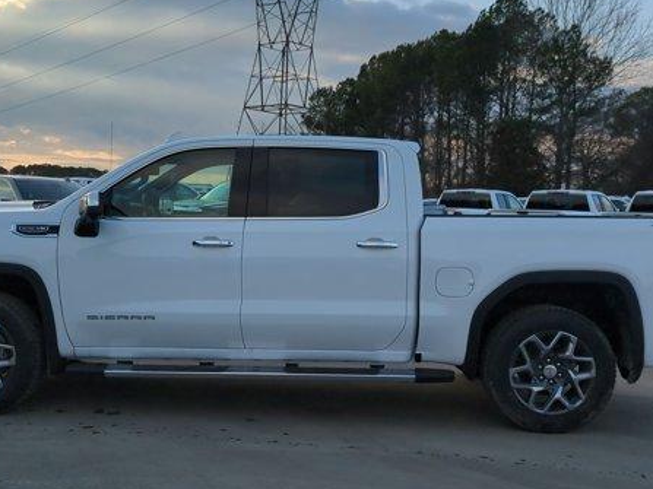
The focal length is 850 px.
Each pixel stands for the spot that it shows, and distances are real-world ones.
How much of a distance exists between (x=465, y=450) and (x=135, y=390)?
289 centimetres

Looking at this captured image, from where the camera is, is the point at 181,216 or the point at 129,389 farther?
the point at 129,389

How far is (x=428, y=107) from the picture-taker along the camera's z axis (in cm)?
5805

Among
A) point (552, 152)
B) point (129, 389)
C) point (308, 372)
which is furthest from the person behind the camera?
point (552, 152)

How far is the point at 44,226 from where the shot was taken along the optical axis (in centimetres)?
593

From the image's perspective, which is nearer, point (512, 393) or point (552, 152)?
point (512, 393)

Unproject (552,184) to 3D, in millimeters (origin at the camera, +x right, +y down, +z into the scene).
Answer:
(13061, -3453, 49857)

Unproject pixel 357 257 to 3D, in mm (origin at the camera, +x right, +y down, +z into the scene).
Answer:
(208, 90, 5831)

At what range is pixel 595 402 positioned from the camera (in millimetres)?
5954

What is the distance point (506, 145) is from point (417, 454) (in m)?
43.8

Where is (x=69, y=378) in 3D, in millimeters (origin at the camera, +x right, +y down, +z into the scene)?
(-2278, 1190, 7424)

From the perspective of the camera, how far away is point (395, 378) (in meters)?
5.77

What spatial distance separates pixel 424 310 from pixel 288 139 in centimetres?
158

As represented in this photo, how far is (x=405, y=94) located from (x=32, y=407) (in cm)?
5430

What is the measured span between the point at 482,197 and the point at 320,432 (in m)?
19.3

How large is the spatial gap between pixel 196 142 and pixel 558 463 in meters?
3.29

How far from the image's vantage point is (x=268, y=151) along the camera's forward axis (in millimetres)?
6139

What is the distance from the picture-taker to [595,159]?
54.4 m

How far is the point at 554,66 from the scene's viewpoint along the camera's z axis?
4815cm

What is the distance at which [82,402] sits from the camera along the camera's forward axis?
6.58m

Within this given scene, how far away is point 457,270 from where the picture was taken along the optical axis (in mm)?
5867

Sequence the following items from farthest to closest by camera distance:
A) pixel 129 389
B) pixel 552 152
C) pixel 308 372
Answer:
pixel 552 152
pixel 129 389
pixel 308 372

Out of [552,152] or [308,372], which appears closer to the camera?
[308,372]
